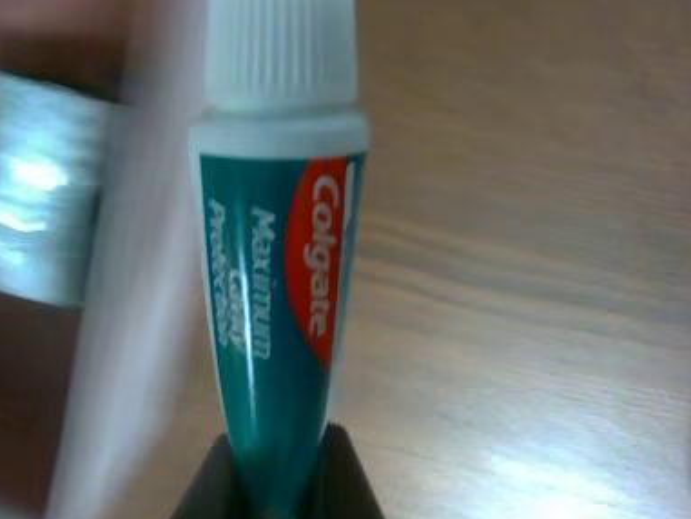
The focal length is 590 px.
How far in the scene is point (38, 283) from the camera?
0.707ft

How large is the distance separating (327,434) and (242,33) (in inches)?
2.27

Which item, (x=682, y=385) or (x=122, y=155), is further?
(x=682, y=385)

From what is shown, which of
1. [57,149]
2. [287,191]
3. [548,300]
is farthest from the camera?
[548,300]

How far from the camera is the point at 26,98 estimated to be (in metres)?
0.198

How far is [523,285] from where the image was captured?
0.243 m

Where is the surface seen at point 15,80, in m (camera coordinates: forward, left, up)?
(0.200, 0.122, 0.066)

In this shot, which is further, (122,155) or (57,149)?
(122,155)

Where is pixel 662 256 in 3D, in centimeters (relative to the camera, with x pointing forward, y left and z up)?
(23.8, -11.6, 0.1)

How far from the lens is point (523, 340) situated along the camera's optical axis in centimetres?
24.9

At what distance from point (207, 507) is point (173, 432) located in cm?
21.7

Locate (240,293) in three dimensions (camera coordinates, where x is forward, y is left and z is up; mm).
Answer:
(71, 13, -4)

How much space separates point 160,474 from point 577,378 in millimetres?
190

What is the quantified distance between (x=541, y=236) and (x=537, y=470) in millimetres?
102

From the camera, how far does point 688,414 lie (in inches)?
10.03

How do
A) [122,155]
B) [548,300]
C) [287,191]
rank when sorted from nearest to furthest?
[287,191] < [122,155] < [548,300]

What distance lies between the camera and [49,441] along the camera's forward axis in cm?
22.7

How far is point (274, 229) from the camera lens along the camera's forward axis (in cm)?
6.9

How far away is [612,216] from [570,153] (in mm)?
29

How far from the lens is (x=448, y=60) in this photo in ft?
0.727

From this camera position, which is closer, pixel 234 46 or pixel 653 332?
pixel 234 46

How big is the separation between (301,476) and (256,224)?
0.113 ft

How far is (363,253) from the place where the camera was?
9.51 inches
